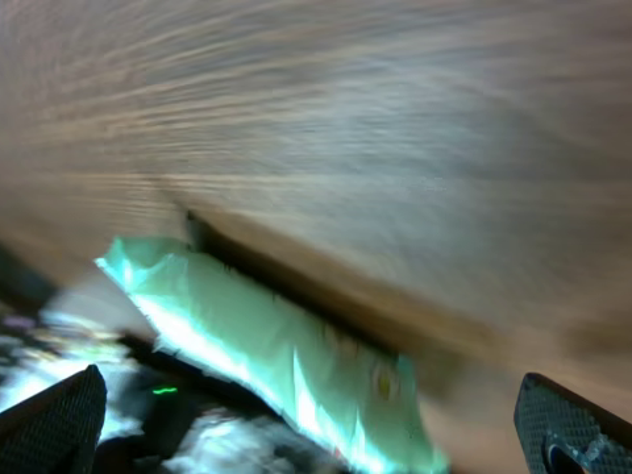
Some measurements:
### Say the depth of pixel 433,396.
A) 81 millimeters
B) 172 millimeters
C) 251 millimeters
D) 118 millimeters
B

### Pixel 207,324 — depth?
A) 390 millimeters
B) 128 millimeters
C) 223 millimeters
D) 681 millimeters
B

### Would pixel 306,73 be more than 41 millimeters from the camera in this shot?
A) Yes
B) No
A

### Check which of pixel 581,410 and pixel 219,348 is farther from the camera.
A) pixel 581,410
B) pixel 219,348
B

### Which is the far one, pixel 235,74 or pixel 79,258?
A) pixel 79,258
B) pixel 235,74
A

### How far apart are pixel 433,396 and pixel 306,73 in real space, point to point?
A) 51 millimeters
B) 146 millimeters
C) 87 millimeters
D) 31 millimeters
B

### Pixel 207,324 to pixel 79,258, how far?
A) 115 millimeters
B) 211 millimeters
B

